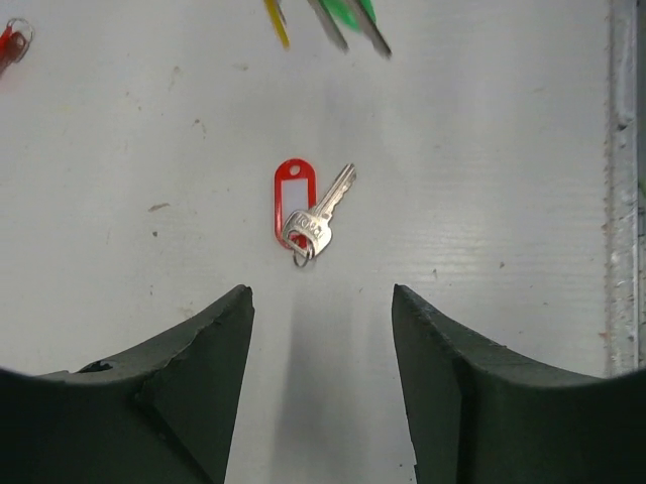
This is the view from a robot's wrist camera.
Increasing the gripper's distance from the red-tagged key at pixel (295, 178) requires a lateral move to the right.
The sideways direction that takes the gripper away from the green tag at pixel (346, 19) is left.
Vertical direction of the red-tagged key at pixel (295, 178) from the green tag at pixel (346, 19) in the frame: down
